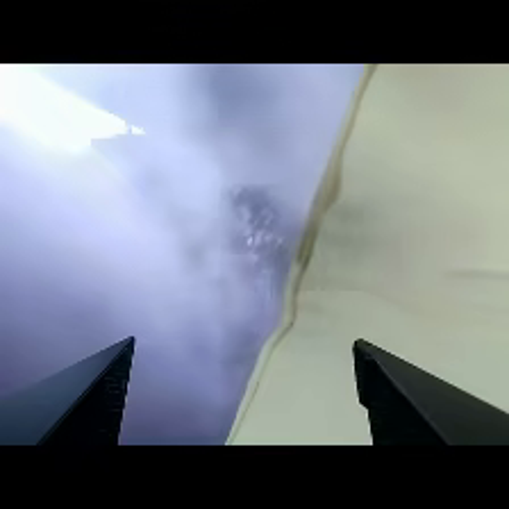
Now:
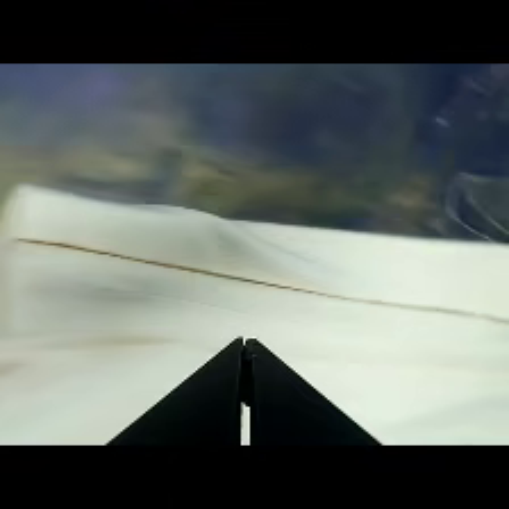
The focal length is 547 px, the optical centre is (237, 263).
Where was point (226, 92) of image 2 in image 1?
out of view
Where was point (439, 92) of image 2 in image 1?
out of view
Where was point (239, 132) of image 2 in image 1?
out of view
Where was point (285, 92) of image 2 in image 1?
out of view
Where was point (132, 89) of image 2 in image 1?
out of view
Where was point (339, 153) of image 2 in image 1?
out of view
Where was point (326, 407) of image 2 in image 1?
on the gripper
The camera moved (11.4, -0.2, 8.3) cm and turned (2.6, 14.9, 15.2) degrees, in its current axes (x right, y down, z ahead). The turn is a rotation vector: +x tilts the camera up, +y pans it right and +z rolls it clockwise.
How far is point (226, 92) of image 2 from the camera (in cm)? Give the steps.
Same point in image 1: out of view, so can't triangulate
Depth ≈ 26.3 cm
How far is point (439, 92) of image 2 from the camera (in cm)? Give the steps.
Same point in image 1: out of view, so can't triangulate
Depth ≈ 32.6 cm
